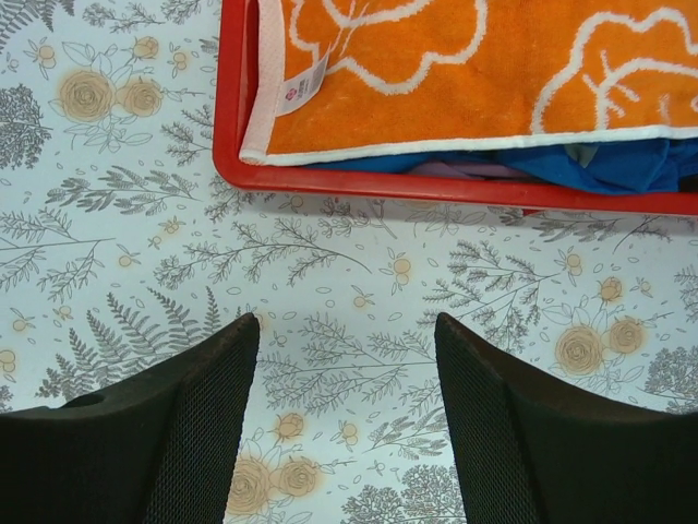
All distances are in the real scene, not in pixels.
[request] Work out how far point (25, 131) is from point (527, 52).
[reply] 13.7 in.
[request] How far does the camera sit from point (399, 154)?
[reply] 10.1 in.
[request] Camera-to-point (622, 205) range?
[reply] 10.3 in.
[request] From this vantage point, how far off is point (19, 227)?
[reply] 12.3 in.
